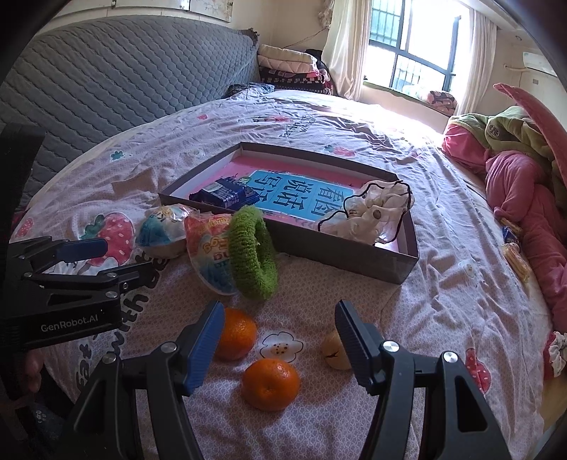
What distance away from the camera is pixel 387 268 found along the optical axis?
0.19 metres

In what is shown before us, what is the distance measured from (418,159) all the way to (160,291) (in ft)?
2.20

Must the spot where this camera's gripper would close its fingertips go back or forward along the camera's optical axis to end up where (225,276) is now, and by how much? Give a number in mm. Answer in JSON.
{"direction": "forward", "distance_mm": 30}

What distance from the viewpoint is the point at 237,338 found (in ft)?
0.45

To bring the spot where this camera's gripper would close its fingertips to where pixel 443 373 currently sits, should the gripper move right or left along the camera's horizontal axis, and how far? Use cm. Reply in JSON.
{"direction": "right", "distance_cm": 5.8}

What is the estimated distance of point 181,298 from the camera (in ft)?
0.59

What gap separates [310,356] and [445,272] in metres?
0.20

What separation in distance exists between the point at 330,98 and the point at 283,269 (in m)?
1.47

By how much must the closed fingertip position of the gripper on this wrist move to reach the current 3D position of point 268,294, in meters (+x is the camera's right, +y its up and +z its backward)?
(-0.010, 0.001, -0.031)

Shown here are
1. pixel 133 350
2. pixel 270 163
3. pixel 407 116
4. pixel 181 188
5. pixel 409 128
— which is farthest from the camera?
pixel 407 116

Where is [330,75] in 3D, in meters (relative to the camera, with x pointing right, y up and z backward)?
(0.561, 1.963, -1.848)

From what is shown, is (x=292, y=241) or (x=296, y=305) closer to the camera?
(x=296, y=305)

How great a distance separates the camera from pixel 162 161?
1.143ft

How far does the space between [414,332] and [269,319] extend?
132mm

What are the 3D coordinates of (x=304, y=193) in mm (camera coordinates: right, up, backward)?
(33, 79, -306)

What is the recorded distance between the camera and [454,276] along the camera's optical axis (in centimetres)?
21.3

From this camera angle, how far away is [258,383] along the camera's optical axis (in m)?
0.12

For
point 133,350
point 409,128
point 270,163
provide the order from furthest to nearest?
point 409,128 > point 270,163 > point 133,350

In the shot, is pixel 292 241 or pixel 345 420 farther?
pixel 292 241

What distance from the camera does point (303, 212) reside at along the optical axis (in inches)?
10.62

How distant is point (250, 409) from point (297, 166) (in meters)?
0.37

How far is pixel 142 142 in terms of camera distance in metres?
0.45

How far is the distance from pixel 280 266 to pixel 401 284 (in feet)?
0.42

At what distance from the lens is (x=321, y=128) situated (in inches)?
22.51

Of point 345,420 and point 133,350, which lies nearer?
point 345,420

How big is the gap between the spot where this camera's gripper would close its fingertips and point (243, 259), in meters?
0.04

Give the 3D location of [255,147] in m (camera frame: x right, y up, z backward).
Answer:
(-0.050, 0.196, -0.392)
